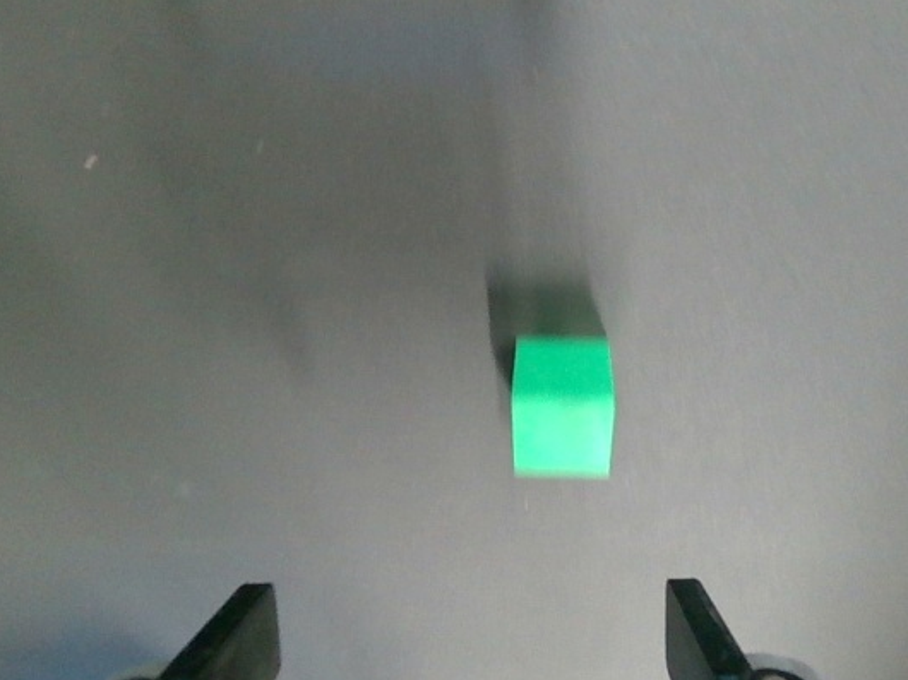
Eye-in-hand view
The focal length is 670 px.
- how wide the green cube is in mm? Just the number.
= 34
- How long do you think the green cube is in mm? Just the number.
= 50
